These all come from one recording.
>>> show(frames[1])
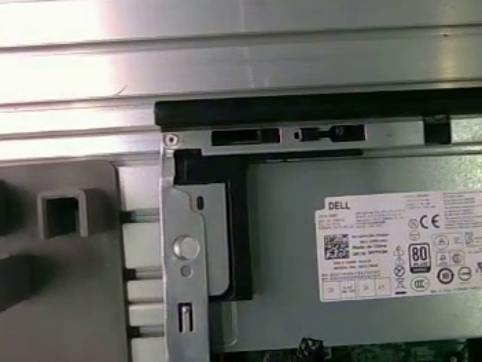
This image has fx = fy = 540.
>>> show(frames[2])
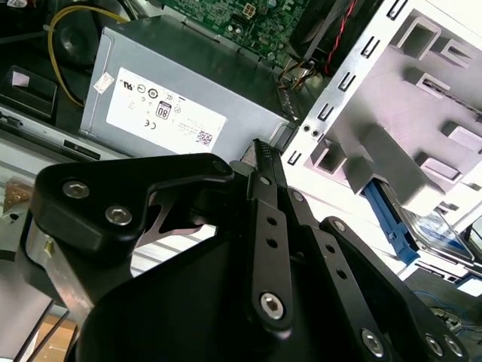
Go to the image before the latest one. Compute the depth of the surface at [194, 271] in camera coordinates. 8.2 inches.
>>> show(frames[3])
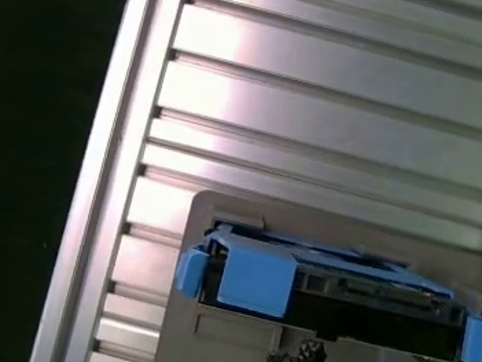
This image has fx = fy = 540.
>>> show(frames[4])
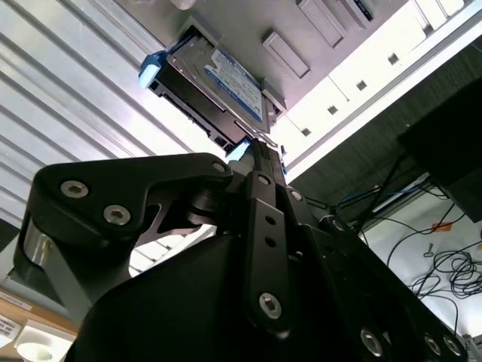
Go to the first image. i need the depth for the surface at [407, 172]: 8.7 inches.
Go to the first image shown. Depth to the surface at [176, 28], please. 15.0 inches.
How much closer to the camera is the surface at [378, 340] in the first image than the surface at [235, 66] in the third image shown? 5.6 inches.
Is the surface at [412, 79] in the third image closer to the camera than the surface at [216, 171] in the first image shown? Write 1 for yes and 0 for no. 0
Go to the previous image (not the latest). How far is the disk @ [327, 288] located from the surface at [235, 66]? 7.8 inches.
